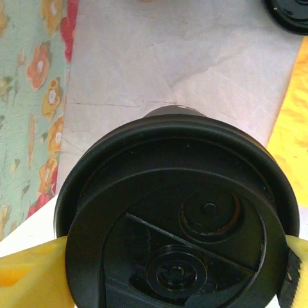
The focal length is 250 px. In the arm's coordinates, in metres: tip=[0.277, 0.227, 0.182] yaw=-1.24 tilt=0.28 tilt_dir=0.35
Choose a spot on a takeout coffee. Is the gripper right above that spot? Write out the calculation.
Takeout coffee: pixel (181, 219)
Spot straight below the gripper: (176, 249)
Error right in the image ≈ 0.002 m
Error up in the image ≈ 0.017 m
Image right, in the arm's axes = (cos(yaw), sin(yaw)) = (cos(-1.24), sin(-1.24)) = (0.325, -0.946)
Image up, in the arm's axes = (-sin(yaw), cos(yaw)) = (0.946, 0.325)
Move = error right * image right + error up * image up = 0.002 * (0.325, -0.946) + 0.017 * (0.946, 0.325) = (0.017, 0.004) m
Goal = tip + move = (0.277, 0.227) + (0.017, 0.004) = (0.294, 0.231) m
Length of the move = sqrt(0.017^2 + 0.004^2) = 0.017 m
Lined up (within 0.02 m)? 0.017 < 0.02, so yes
